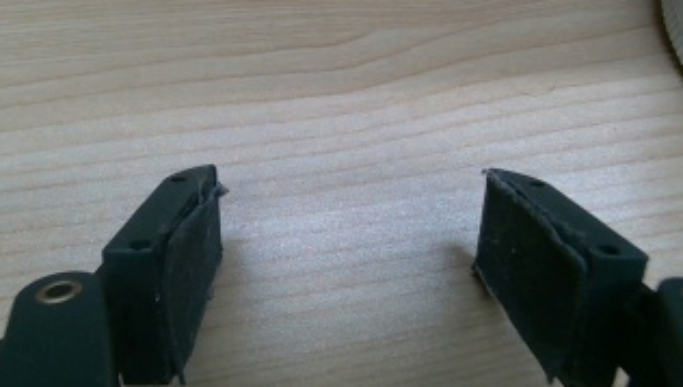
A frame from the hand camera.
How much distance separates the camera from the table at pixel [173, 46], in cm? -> 13.5 centimetres.
